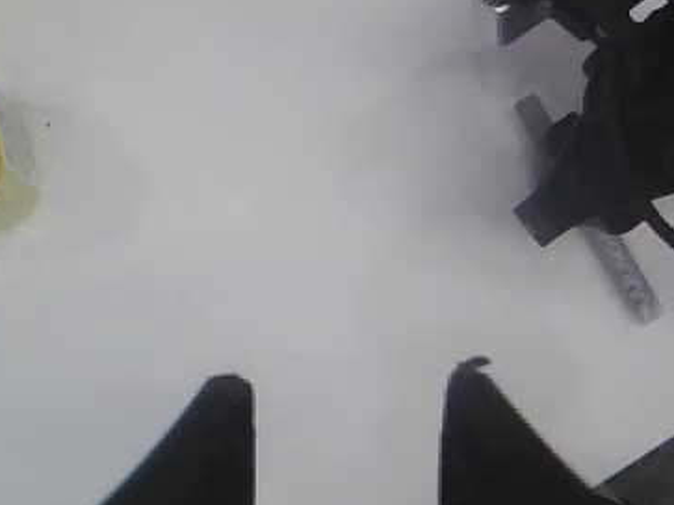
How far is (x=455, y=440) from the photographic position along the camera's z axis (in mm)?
107

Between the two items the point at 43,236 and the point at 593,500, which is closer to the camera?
the point at 593,500

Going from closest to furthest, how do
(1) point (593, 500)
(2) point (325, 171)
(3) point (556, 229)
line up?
(1) point (593, 500), (3) point (556, 229), (2) point (325, 171)

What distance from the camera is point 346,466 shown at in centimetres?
43.8

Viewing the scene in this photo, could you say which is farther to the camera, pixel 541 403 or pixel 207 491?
pixel 541 403

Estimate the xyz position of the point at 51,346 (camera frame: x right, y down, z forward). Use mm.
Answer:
(-128, 42, 412)

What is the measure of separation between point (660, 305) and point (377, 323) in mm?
146

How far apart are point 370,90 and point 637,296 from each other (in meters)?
0.169

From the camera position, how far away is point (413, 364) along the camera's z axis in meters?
0.446

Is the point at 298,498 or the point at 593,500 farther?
the point at 298,498

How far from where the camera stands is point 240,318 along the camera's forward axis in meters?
0.430

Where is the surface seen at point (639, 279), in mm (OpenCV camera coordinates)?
(152, 13, 463)

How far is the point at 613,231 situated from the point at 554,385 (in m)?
0.088

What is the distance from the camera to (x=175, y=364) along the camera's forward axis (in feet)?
1.388

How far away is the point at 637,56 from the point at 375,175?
16.0 cm

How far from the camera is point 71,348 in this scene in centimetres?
41.4

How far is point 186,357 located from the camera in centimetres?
42.4

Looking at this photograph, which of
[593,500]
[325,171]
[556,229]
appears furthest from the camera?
[325,171]

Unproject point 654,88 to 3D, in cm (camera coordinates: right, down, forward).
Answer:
(10.8, -5.6, 31.0)

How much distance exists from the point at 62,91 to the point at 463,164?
195mm

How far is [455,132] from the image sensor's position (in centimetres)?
45.5

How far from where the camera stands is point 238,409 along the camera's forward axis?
10.7cm

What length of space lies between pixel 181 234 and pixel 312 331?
7.7cm
